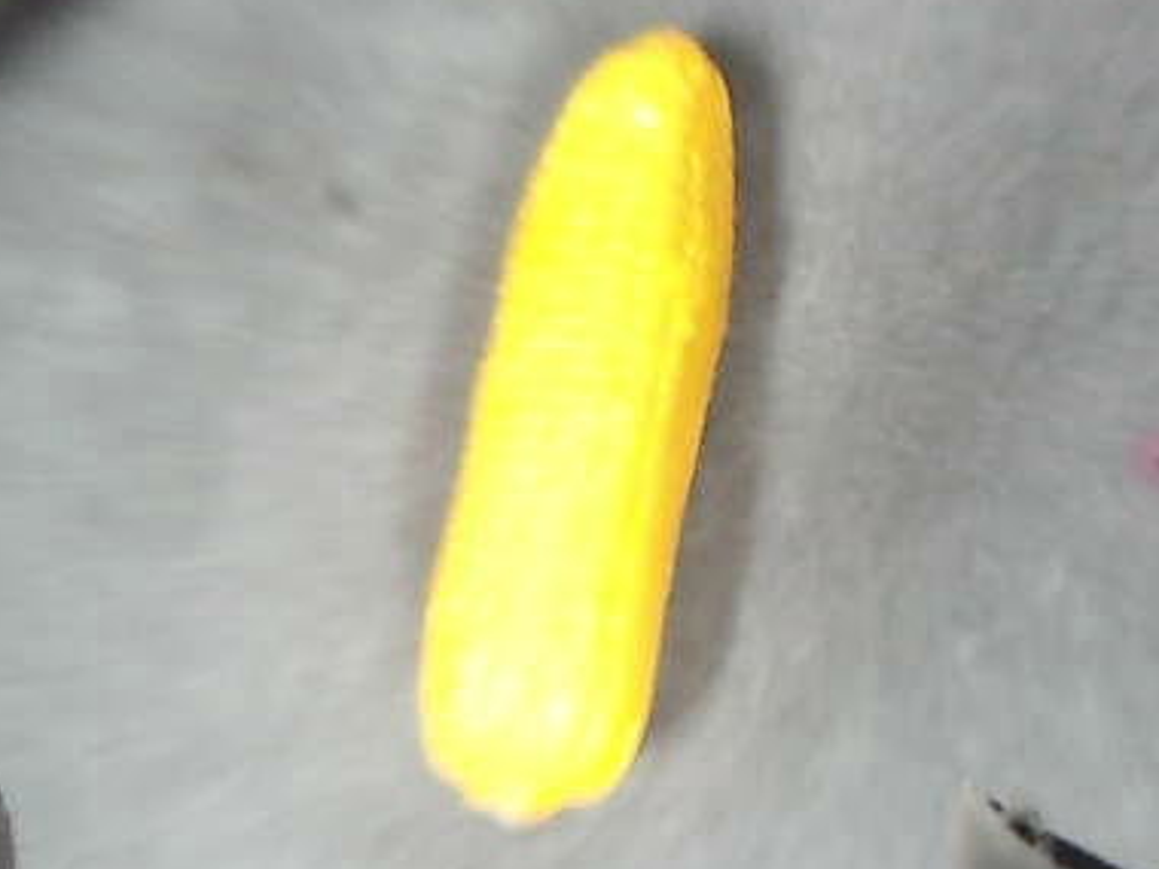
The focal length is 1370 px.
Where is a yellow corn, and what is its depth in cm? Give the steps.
Position in the image: (593, 385)
Opposite edges: (506, 821), (660, 31)
Size in pixels = sqrt((660 - 506)**2 + (821 - 31)**2) = 805 px
Real size ~ 13.9 cm
Depth = focal length * real size / size in pixels = 1370 * 13.9 / 805 = 23.7 cm
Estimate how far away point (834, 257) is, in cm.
25.2
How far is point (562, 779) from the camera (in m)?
0.23
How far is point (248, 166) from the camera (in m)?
0.28
